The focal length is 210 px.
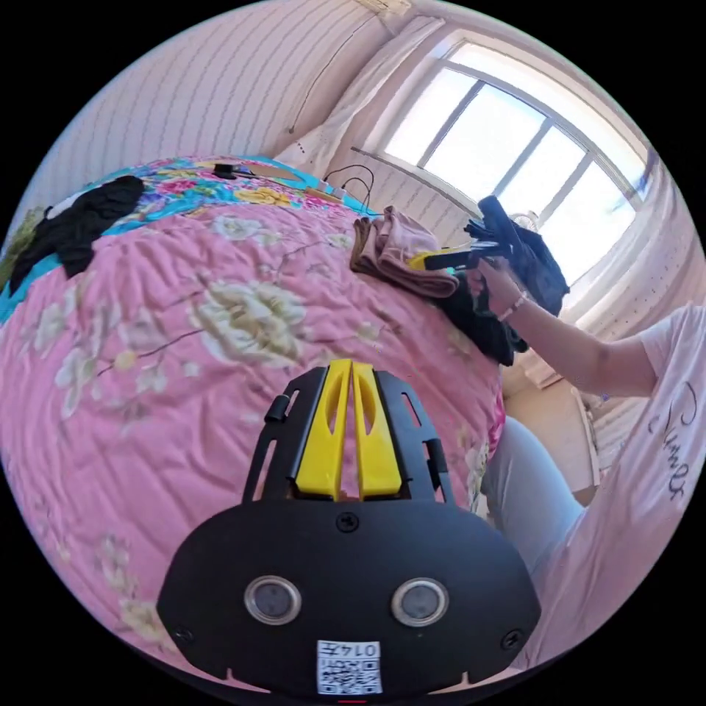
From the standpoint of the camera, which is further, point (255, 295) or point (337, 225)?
point (337, 225)

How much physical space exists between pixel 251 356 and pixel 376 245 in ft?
1.455

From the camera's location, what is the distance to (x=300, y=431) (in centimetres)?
7.7

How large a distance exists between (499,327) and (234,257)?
59.6 cm

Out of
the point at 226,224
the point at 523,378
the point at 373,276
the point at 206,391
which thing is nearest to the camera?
the point at 206,391

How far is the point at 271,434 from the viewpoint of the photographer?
0.247 ft

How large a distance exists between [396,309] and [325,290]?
0.150 m

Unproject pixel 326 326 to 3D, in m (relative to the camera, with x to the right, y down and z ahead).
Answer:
(-0.043, -0.051, 0.304)

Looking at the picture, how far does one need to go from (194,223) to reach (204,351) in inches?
12.60

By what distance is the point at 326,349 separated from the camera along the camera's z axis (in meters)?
0.280

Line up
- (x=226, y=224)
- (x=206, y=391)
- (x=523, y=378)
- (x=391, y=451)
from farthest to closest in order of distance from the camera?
(x=523, y=378) > (x=226, y=224) > (x=206, y=391) > (x=391, y=451)

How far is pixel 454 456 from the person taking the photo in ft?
0.871

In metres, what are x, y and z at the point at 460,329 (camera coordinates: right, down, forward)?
(0.275, -0.081, 0.503)

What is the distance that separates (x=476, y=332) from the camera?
47.7 centimetres

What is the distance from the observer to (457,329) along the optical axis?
499 millimetres

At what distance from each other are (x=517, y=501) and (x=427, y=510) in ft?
1.486

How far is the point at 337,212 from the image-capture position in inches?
26.88

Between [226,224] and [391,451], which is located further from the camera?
[226,224]

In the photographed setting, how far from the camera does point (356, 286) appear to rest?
404 mm

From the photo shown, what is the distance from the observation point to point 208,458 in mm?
153

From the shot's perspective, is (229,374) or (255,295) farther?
(255,295)

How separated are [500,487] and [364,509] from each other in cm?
47.4

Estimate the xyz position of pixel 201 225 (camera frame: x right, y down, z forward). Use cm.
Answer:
(-30.7, -26.9, 29.0)
